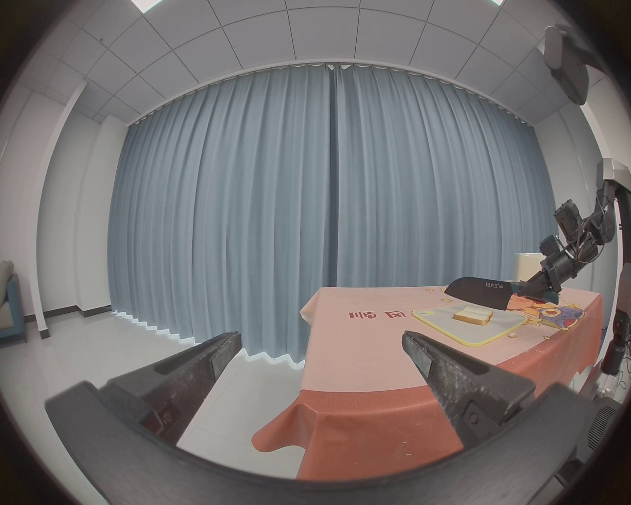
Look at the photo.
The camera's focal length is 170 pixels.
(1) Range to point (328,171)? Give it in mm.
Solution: 1175mm from the camera.
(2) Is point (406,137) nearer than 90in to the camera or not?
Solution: yes
